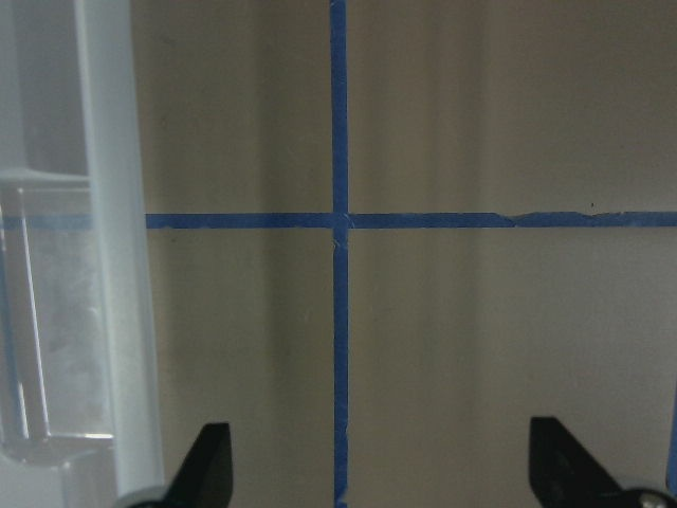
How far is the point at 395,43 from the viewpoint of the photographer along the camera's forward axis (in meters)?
0.310

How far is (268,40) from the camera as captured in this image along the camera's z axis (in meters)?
0.310

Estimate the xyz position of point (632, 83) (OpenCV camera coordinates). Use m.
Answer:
(0.186, -0.109, 0.312)

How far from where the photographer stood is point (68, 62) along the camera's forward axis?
0.313 m

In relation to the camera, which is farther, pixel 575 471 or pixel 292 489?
pixel 292 489

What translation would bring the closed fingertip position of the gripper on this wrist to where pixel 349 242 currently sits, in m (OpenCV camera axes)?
(-0.006, -0.065, 0.169)

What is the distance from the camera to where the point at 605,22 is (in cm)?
30.7

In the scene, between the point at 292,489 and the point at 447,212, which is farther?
the point at 292,489

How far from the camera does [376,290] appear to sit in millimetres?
334

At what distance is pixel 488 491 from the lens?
0.357 meters

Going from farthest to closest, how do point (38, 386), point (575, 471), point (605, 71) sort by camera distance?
point (38, 386) → point (605, 71) → point (575, 471)

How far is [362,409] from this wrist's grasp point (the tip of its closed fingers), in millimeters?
195

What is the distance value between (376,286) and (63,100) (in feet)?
0.776

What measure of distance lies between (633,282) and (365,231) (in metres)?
0.184

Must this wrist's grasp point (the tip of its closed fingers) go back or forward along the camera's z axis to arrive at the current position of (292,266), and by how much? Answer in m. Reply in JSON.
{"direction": "forward", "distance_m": 0.172}

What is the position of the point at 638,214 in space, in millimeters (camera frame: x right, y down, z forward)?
(197, -26, 325)

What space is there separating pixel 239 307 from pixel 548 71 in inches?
9.98

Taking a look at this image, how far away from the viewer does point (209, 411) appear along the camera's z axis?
13.72 inches

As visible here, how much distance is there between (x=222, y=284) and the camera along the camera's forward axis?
1.097 feet

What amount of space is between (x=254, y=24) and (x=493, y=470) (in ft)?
1.131

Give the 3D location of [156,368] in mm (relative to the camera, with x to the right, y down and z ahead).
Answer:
(-129, 80, 344)

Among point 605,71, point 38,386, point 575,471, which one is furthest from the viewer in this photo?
point 38,386

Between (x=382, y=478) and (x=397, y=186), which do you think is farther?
(x=382, y=478)

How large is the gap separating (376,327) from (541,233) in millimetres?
127

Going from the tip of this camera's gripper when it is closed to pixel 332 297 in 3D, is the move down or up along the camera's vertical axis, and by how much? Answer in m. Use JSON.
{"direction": "up", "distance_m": 0.028}

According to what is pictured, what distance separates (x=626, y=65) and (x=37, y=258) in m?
0.406

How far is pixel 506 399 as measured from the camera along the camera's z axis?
34.6cm
